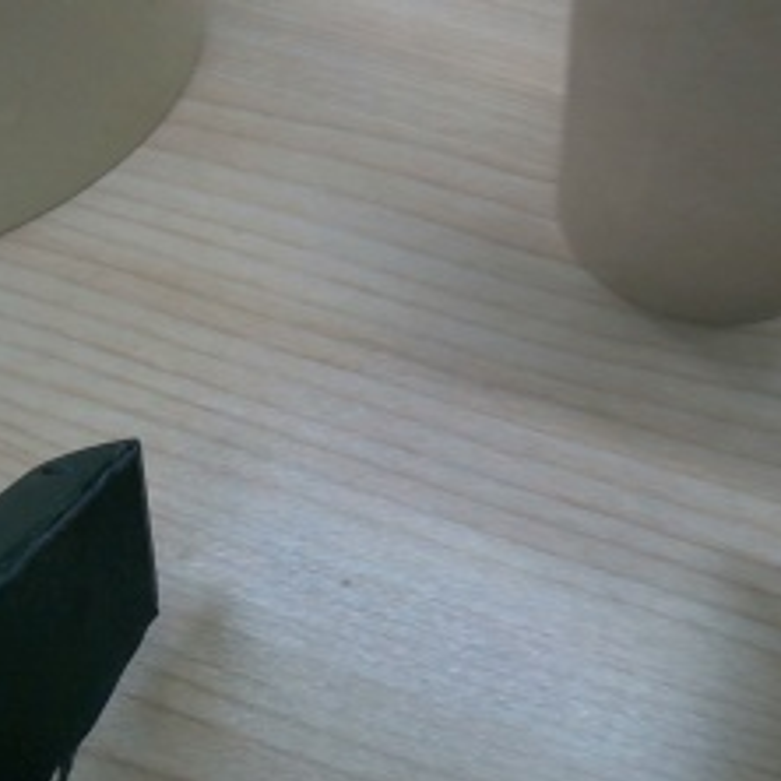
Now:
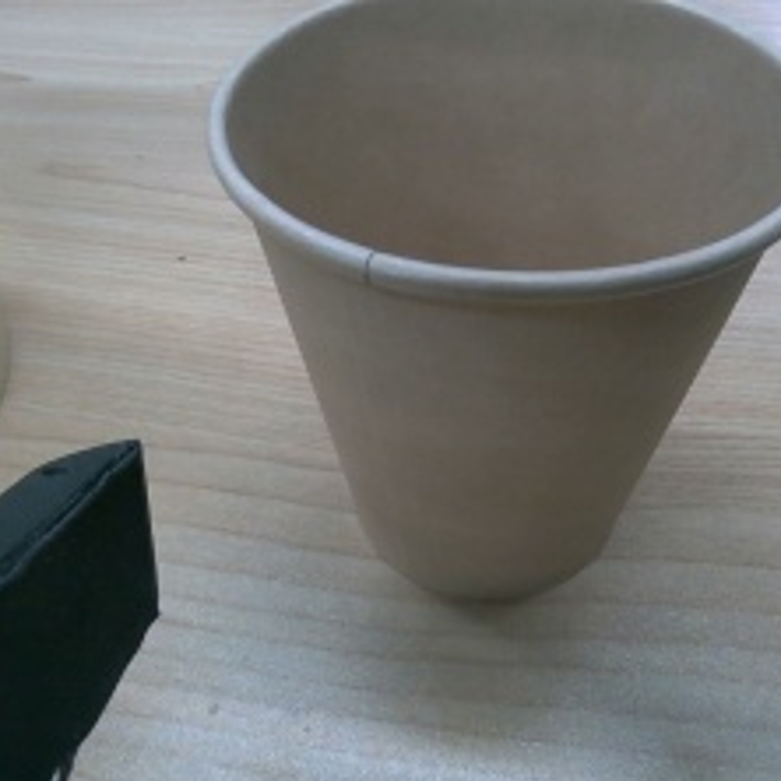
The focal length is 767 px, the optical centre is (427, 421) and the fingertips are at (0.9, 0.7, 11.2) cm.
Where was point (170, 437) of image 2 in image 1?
[367, 124]
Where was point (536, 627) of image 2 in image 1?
[740, 354]
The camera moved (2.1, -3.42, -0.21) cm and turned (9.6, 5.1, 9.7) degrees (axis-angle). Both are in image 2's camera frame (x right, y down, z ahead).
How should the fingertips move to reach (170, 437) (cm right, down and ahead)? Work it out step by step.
Match in image 1: (367, 124)
Lens distortion: small
Corrected for the turn = (367, 124) rotated by (-9.6, -5.1, -9.7) degrees = (265, 280)
Parallax in y = 280 − 437 = -157 px
Pixels from centre = 280 − 421 = -141 px
Depth = (focal length × move down − pixels from centre × move ahead) ÷ parallax = (767 × (-3.42) − (-141) × (-0.21)) ÷ (-157) = (-2623.14 − 29.61) ÷ (-157) = -2652.75 ÷ (-157) = 16.9 cm
Right of the camera = (x − centre x) × depth ÷ focal length = (170 − 427) × 16.9 ÷ 767 = -5.7 cm
Down from the camera = (y − centre y) × depth ÷ focal length = (437 − 421) × 16.9 ÷ 767 = 0.4 cm
Offset = (right, down, depth) − fingertips = (-5.7, 0.4, 16.9) − (0.9, 0.7, 11.2) = (-6.6, -0.3, 5.7) cm
Between the fingers? no
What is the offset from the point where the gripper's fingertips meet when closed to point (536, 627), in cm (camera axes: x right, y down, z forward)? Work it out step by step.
Match in image 1: (740, 354)
Lens distortion: small
Corrected for the turn = (740, 354) rotated by (-9.6, -5.1, -9.7) degrees = (657, 438)
Parallax in y = 438 − 627 = -189 px
Pixels from centre = 438 − 421 = 17 px
Depth = (focal length × move down − pixels from centre × move ahead) ÷ parallax = (767 × (-3.42) − 17 × (-0.21)) ÷ (-189) = (-2623.14 − (-3.57)) ÷ (-189) = -2619.57 ÷ (-189) = 13.9 cm
Right of the camera = (x − centre x) × depth ÷ focal length = (536 − 427) × 13.9 ÷ 767 = 2.0 cm
Down from the camera = (y − centre y) × depth ÷ focal length = (627 − 421) × 13.9 ÷ 767 = 3.7 cm
Offset = (right, down, depth) − fingertips = (2.0, 3.7, 13.9) − (0.9, 0.7, 11.2) = (1.1, 3.0, 2.7) cm
Between the fingers? no
